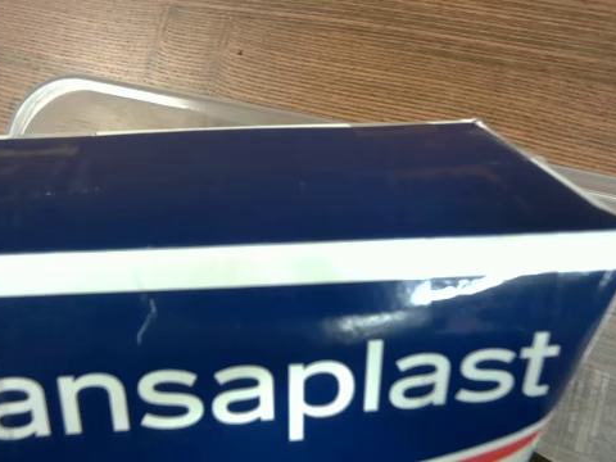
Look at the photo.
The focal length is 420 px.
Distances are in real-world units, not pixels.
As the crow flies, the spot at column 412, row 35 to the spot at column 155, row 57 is 133 millimetres.
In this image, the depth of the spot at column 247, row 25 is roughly 214 millimetres.
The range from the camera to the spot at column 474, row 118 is 201 millimetres.
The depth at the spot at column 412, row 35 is 207 millimetres.
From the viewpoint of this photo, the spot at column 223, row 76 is 213 millimetres away.
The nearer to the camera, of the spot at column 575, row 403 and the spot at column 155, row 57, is the spot at column 575, row 403.
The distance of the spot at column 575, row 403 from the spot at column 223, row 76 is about 221 millimetres.
